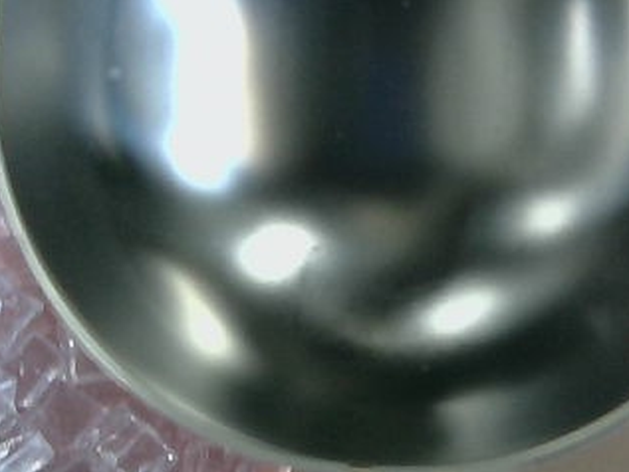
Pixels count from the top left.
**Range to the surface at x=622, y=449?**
36.9 centimetres.

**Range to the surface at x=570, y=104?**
13.0 centimetres.

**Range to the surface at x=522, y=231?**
13.1 centimetres.

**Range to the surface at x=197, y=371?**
11.6 centimetres.

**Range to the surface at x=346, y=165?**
13.3 centimetres.

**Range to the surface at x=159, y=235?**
12.3 centimetres.

